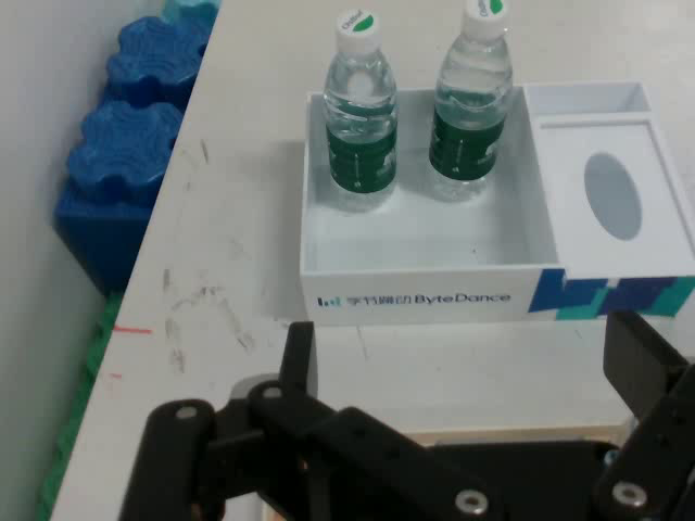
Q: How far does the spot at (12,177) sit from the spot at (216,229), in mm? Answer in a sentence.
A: I get 227 mm.
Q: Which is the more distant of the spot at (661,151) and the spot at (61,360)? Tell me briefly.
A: The spot at (61,360), I'd say.
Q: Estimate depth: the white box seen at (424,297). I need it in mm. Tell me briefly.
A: Approximately 506 mm.
